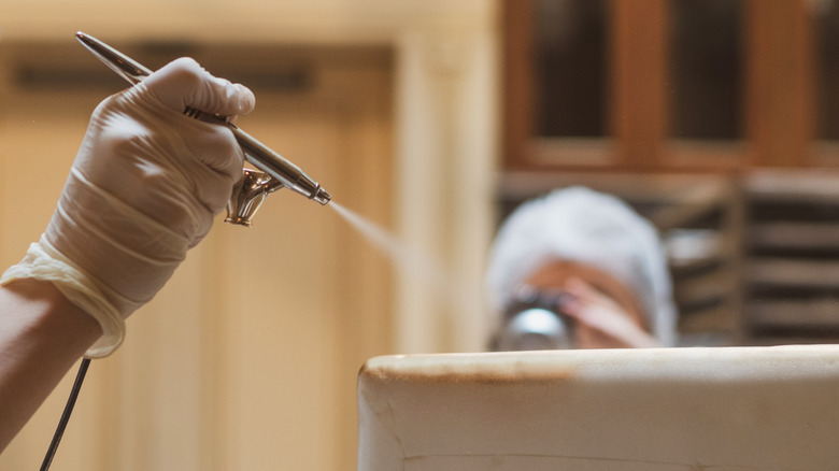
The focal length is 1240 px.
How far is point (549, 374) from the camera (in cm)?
67.7
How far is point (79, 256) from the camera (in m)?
0.73
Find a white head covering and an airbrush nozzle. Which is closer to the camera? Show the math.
White head covering: pixel (584, 244), depth ~ 124.2 cm
Airbrush nozzle: pixel (243, 139), depth ~ 74.0 cm
Depths: 74.0 < 124.2
Answer: airbrush nozzle
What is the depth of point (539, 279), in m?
1.26
